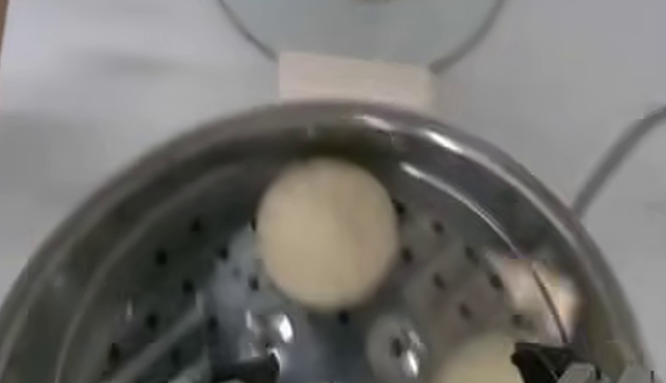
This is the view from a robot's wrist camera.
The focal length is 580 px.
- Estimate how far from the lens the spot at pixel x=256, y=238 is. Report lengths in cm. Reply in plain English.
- Along the camera's viewing axis, the spot at pixel x=256, y=238 is 31.8 cm out.
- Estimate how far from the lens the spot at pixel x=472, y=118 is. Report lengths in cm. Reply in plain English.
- Along the camera's viewing axis, the spot at pixel x=472, y=118 is 49.3 cm out.
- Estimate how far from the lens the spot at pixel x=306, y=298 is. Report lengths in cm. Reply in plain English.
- Along the camera's viewing axis, the spot at pixel x=306, y=298 is 30.3 cm out.
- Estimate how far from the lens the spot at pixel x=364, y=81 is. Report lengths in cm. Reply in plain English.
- Along the camera's viewing axis, the spot at pixel x=364, y=81 is 28.1 cm out.
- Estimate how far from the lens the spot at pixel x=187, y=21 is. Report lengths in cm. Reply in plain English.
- Along the camera's viewing axis, the spot at pixel x=187, y=21 is 49.3 cm out.
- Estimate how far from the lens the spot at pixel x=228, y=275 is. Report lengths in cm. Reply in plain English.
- Along the camera's viewing axis, the spot at pixel x=228, y=275 is 32.0 cm out.
